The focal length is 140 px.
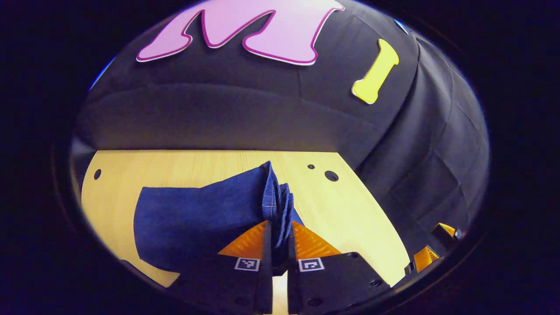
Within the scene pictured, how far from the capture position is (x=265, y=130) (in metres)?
0.334

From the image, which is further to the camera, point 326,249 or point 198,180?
point 198,180

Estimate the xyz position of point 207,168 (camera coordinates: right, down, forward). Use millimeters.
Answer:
(-190, 26, 333)

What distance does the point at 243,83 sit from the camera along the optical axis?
205 millimetres

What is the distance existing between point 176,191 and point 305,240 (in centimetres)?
23.6

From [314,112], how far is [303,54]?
0.165 m

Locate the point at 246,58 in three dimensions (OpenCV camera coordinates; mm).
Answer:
(-52, -182, 161)

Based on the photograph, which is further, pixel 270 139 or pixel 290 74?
pixel 270 139

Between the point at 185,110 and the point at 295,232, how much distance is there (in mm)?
289

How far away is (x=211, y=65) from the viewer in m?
0.151

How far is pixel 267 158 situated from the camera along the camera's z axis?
41.0 cm

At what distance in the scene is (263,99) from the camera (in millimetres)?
249

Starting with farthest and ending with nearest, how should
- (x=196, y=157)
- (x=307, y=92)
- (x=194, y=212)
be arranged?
1. (x=196, y=157)
2. (x=307, y=92)
3. (x=194, y=212)

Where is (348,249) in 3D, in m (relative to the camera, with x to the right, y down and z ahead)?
(0.154, 0.228, 0.225)

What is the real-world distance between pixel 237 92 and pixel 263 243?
255 mm

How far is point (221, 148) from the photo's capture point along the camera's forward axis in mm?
366

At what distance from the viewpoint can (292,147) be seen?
425mm

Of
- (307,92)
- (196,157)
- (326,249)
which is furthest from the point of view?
(196,157)

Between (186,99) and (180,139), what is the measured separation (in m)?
0.146

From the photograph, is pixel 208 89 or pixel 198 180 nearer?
pixel 208 89

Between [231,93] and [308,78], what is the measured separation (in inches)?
5.86

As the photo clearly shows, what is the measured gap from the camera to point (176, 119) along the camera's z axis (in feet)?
0.737

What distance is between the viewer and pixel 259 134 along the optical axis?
34.2 centimetres
